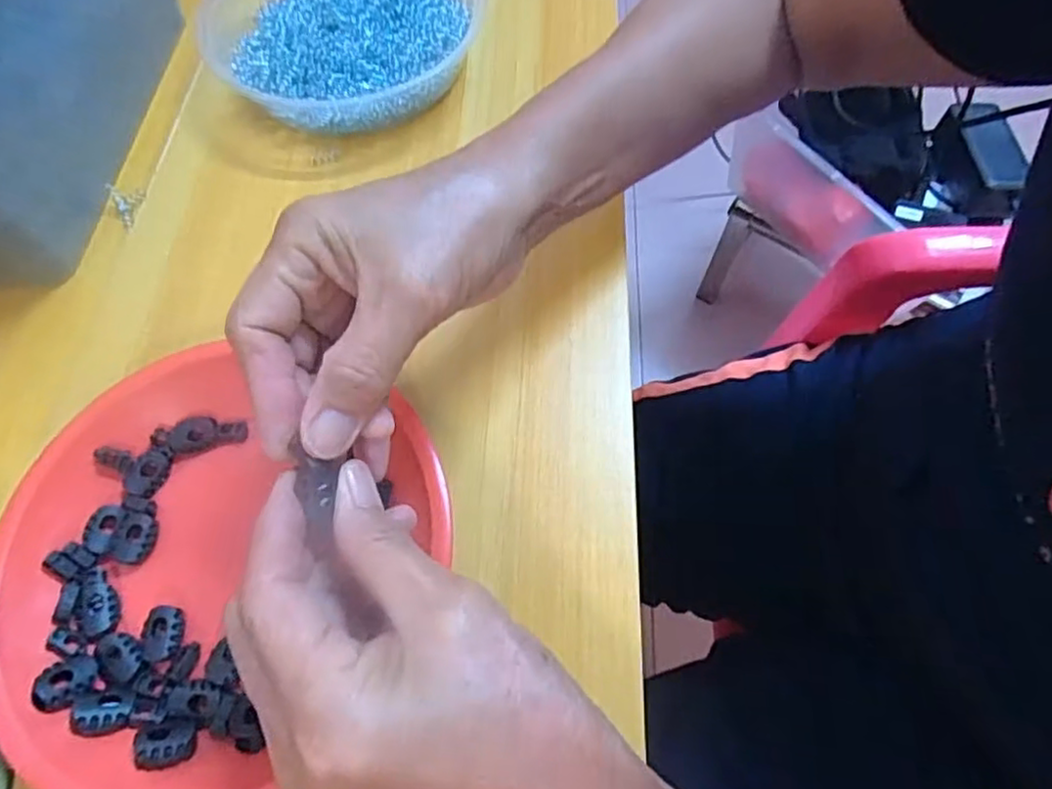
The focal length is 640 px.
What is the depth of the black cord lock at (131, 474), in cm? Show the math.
Opposite edges: (94, 462), (173, 464)
True size ≈ 3.8 cm
Size in the image = √((173 − 94)² + (464 − 462)²) = 79 px
Depth = focal length × true size / size in the image = 640 × 3.8 / 79 = 30.8 cm
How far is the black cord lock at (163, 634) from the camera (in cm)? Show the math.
Opposite edges: (162, 605), (162, 662)
True size ≈ 2.5 cm
Size in the image = 662 − 605 = 57 px
Depth = focal length × true size / size in the image = 640 × 2.5 / 57 = 28.1 cm
